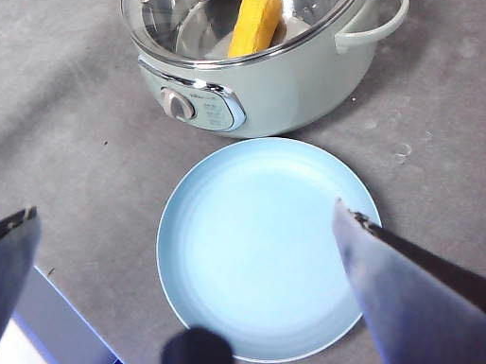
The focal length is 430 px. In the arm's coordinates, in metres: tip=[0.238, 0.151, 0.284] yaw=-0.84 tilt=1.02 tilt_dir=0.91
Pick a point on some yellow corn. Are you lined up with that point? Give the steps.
Yellow corn: pixel (253, 19)
Going straight down, the gripper lands at: (276, 354)
Gap right in the picture: about 0.019 m (as if seen from straight overhead; perspective puts the point's pixel left of the landing spot)
Gap up in the picture: about 0.286 m
Picture right, in the arm's axes = (cos(yaw), sin(yaw)) = (cos(-0.84), sin(-0.84)) = (0.667, -0.745)
Picture up, in the arm's axes = (-sin(yaw), cos(yaw)) = (0.745, 0.667)
Move = gap right * picture right + gap up * picture up = 0.019 * (0.667, -0.745) + 0.286 * (0.745, 0.667) = (0.226, 0.177) m
Target = tip + move = (0.238, 0.151) + (0.226, 0.177) = (0.464, 0.328) m
Distance to move = sqrt(0.226^2 + 0.177^2) = 0.287 m
Lined up (within 0.02 m)? 0.287 >= 0.02, so no
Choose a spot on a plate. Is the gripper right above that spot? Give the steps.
Plate: pixel (268, 246)
Going straight down, the gripper lands at: (276, 354)
Gap right in the picture: about 0.002 m
Gap up in the picture: about 0.089 m
Picture right, in the arm's axes = (cos(yaw), sin(yaw)) = (cos(-0.84), sin(-0.84)) = (0.667, -0.745)
Picture up, in the arm's axes = (-sin(yaw), cos(yaw)) = (0.745, 0.667)
Move = gap right * picture right + gap up * picture up = 0.002 * (0.667, -0.745) + 0.089 * (0.745, 0.667) = (0.068, 0.058) m
Target = tip + move = (0.238, 0.151) + (0.068, 0.058) = (0.306, 0.209) m
Distance to move = sqrt(0.068^2 + 0.058^2) = 0.089 m
Lined up (within 0.02 m)? 0.089 >= 0.02, so no
